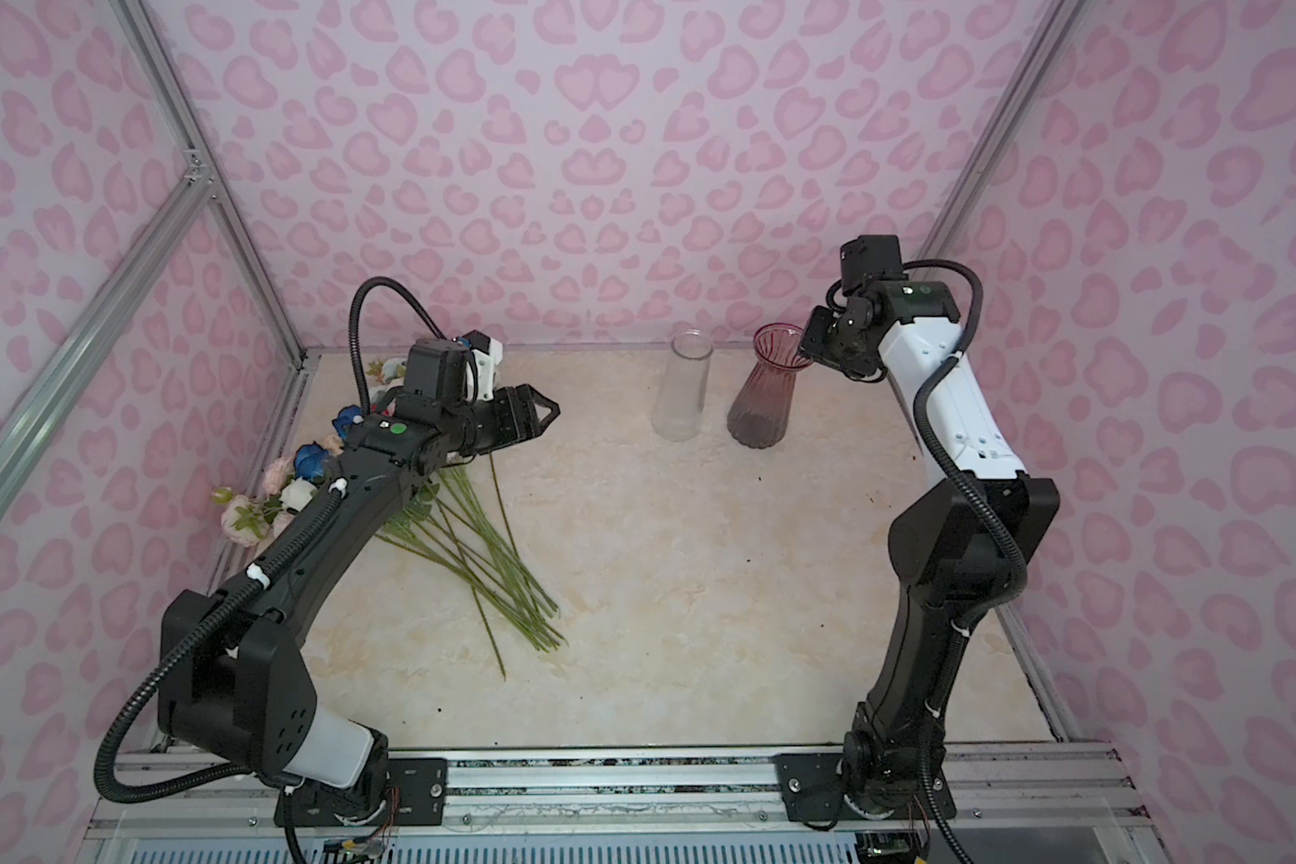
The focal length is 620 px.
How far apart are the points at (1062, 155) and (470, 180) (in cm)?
84.6
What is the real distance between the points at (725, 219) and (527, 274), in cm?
36.1
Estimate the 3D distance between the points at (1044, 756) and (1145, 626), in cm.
20.4
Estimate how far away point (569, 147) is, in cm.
96.6
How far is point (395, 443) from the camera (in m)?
0.58
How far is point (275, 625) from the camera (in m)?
0.43
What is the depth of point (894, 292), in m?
0.64
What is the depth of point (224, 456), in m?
1.05
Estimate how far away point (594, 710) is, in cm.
81.5
